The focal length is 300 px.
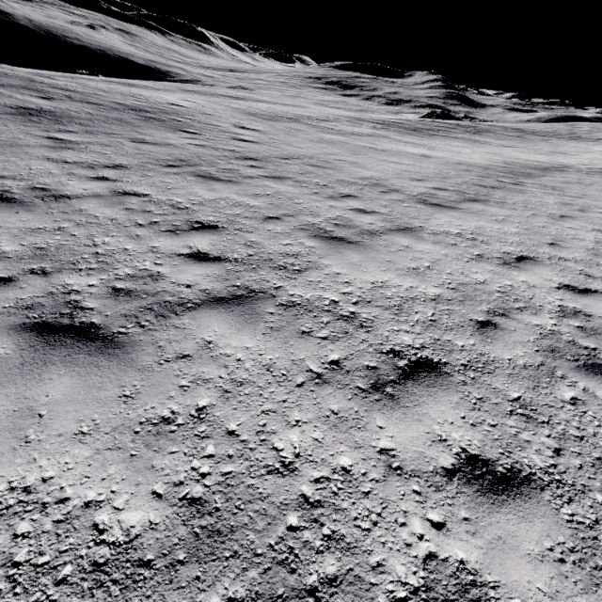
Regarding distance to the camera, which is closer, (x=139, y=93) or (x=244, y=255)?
(x=244, y=255)

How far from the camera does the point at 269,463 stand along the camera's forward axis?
219 cm

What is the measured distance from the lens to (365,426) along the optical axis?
8.21 feet

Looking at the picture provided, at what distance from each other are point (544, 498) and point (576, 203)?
35.5 ft

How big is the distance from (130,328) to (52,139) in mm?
9044

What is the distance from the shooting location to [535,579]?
5.89 ft

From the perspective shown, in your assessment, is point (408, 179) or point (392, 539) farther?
point (408, 179)

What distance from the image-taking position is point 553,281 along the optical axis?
4.91 metres

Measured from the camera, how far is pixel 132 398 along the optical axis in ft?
8.19

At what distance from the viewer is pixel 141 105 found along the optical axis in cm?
1509

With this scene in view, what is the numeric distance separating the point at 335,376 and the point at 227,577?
64.7 inches

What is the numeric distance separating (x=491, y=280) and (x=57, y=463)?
18.3 feet

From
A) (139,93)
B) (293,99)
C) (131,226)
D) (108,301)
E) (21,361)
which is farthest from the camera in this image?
(293,99)

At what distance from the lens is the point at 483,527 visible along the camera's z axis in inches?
78.4

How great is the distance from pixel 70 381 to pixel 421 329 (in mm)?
3572

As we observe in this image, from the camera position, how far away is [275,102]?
189ft

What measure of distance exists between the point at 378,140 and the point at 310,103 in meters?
62.7

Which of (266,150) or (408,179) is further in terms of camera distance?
(266,150)

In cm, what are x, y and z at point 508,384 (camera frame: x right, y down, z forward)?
(208, 83, 301)

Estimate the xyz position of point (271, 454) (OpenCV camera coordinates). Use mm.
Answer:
(-220, 1143, 2236)

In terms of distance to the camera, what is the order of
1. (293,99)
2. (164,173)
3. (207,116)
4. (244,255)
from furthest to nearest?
(293,99), (207,116), (164,173), (244,255)

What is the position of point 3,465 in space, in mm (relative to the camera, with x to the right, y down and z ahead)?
(-1978, 1091, 2000)

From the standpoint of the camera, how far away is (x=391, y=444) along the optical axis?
94.4 inches
